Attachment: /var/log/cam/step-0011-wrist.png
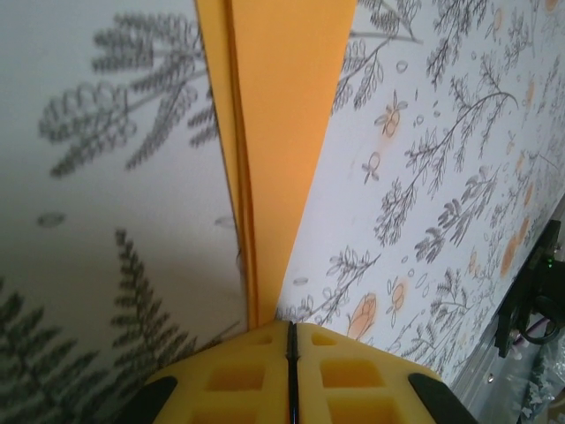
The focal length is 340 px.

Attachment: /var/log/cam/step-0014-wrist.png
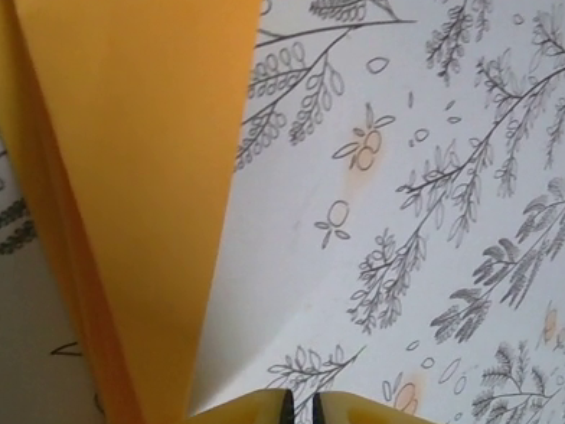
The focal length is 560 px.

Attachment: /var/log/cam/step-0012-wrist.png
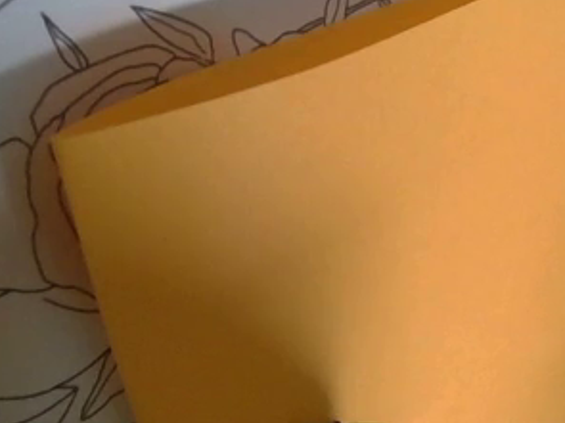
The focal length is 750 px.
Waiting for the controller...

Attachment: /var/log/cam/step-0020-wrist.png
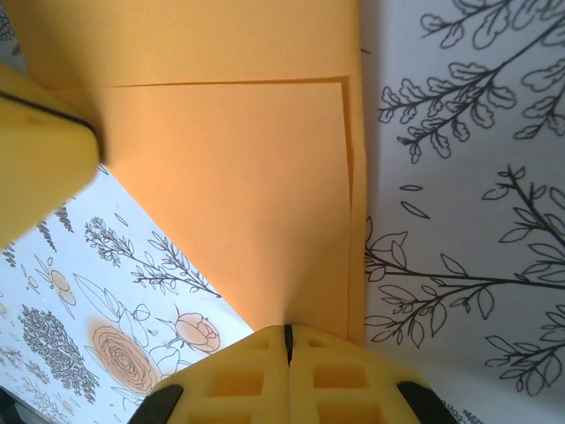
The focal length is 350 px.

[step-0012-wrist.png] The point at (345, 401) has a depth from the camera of ninety-five millimetres.
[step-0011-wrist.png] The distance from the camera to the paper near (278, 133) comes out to seventy-seven millimetres.
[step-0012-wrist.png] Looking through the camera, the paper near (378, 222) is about ninety-three millimetres away.
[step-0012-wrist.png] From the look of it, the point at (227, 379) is eighty-five millimetres from the camera.
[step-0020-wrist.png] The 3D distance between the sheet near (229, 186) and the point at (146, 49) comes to thirty-five millimetres.
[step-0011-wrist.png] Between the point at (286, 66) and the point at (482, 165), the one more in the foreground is the point at (286, 66).
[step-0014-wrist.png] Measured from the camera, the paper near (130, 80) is seventy-five millimetres away.
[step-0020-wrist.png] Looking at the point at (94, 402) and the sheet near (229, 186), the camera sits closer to the sheet near (229, 186).
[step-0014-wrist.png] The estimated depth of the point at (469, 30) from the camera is one hundred thirty-three millimetres.
